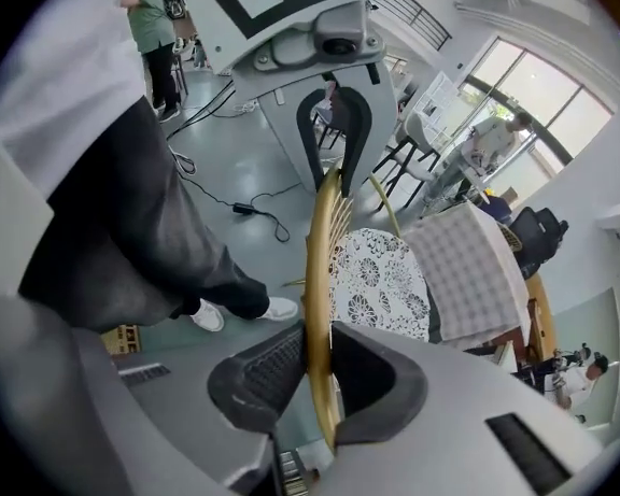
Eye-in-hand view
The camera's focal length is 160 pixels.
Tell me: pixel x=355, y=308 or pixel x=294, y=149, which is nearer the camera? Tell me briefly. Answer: Pixel x=294, y=149, it seems.
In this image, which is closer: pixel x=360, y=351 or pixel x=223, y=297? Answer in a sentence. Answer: It's pixel x=360, y=351.
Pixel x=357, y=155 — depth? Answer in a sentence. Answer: It's 118 millimetres away.
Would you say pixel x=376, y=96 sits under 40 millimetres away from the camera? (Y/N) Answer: N.
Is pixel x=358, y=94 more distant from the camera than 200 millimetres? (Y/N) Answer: N.
